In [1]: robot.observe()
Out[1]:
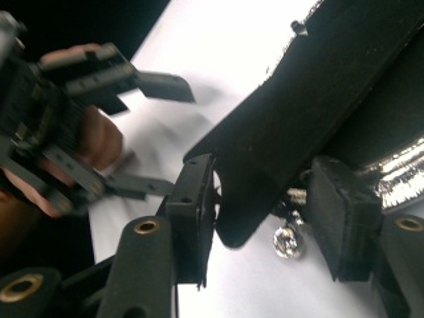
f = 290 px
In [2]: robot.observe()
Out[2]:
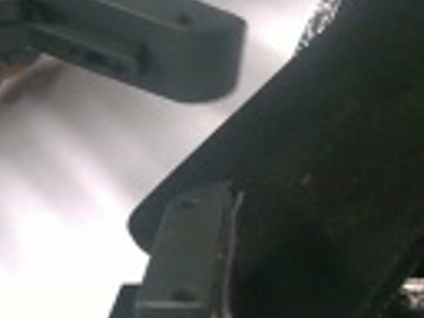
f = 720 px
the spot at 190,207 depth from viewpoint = 9.6cm.
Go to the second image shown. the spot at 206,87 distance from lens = 15.8cm.
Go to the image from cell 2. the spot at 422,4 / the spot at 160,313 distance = 7.3cm.
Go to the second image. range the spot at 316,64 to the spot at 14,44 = 6.8cm.
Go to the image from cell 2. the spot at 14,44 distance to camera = 16.0cm.
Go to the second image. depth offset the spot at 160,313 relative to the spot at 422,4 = -4.6cm.
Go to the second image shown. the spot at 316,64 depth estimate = 13.0cm.
